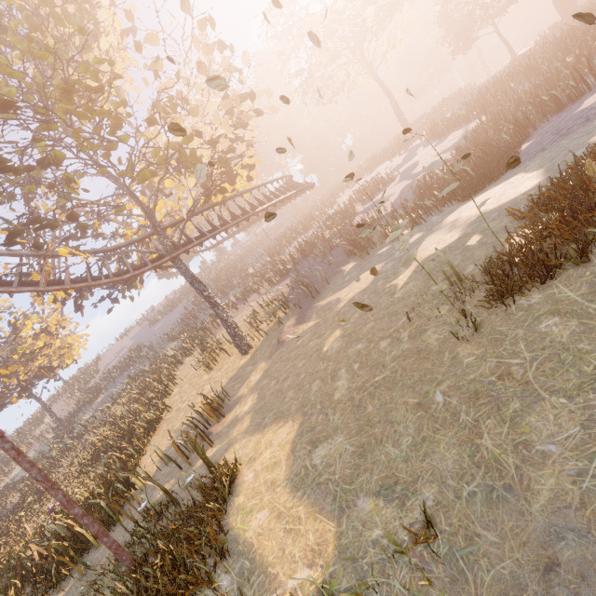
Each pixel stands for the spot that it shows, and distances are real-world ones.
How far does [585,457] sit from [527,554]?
97cm

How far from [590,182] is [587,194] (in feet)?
1.02

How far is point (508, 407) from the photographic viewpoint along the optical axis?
344 centimetres

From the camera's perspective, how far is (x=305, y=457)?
17.4 ft

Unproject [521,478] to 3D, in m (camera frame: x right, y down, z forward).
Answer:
(2.14, 1.73, 2.86)

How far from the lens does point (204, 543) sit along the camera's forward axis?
5.01 meters

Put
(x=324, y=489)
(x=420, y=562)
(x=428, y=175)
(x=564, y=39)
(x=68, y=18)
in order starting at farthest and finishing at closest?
(x=564, y=39) > (x=428, y=175) > (x=68, y=18) > (x=324, y=489) > (x=420, y=562)

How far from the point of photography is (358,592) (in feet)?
9.37

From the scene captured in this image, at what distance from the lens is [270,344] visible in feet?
49.3

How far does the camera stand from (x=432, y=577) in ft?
9.06

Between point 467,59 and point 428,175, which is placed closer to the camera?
point 428,175

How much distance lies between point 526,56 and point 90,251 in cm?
3512

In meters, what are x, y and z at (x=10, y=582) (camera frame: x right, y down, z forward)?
(-9.18, 9.09, 9.52)

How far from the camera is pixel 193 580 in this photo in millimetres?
4332

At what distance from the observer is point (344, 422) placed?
539 cm

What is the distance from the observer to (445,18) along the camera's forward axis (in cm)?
3606

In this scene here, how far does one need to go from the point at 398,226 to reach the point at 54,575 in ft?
42.1

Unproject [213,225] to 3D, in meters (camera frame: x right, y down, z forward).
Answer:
(-5.15, -4.41, 18.22)

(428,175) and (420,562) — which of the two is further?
(428,175)

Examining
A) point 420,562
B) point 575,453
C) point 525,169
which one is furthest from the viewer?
point 525,169

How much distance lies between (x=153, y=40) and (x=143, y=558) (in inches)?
649

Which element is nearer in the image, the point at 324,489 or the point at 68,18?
the point at 324,489

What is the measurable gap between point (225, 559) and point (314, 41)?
955cm
